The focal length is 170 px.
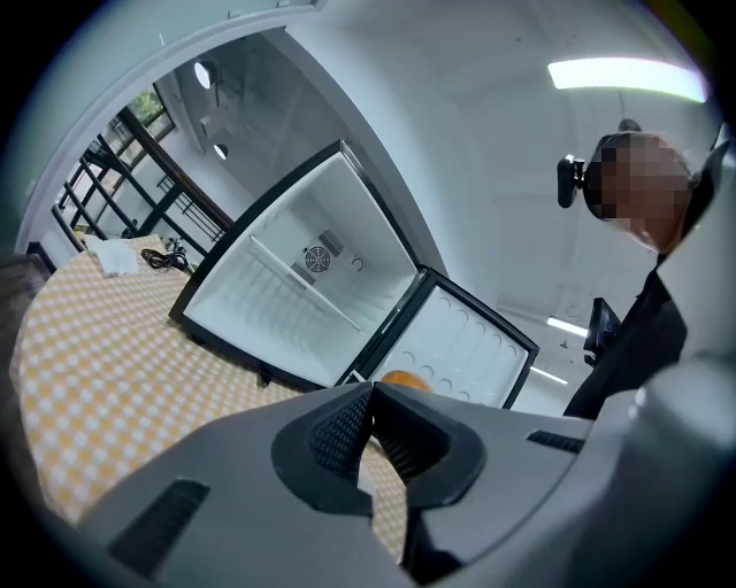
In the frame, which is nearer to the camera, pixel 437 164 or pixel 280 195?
pixel 280 195

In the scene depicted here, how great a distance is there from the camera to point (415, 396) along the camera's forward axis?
8.4cm

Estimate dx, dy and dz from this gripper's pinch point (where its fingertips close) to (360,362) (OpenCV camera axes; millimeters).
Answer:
(-33, 120, 327)

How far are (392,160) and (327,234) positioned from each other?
1.195m

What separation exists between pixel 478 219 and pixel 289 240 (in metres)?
2.750

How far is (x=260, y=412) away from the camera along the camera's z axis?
0.062 metres

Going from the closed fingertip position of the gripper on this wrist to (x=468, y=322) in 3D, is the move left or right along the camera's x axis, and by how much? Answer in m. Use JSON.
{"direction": "right", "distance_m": 0.262}

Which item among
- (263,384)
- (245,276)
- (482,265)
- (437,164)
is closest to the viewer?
(263,384)

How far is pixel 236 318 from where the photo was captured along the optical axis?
1.137ft

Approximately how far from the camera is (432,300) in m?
0.460

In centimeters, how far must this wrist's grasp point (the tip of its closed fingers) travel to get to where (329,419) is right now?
5.1

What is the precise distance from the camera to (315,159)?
0.882ft

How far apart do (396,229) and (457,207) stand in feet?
6.605

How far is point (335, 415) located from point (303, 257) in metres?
0.503

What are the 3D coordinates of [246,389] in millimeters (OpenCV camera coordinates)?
(-227, 173, 258)

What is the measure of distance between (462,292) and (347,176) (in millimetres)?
417

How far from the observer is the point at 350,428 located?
79 millimetres

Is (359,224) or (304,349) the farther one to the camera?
(304,349)

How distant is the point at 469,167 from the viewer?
1.802m

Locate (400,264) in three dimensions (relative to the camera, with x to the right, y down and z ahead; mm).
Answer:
(93, -95, 516)

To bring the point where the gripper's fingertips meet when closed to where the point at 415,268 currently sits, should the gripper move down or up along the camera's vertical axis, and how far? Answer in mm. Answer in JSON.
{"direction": "up", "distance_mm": 137}

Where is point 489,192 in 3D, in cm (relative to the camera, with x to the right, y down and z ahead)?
(183.6, -160.4, 213.7)

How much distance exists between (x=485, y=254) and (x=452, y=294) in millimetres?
2875

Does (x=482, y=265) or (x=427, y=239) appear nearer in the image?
(x=427, y=239)

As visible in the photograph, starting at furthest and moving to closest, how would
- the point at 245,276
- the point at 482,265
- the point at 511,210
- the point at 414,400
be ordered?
the point at 482,265 > the point at 511,210 > the point at 245,276 > the point at 414,400

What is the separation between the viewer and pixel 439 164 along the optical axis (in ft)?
5.118

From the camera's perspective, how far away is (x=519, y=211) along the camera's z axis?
199.8 centimetres
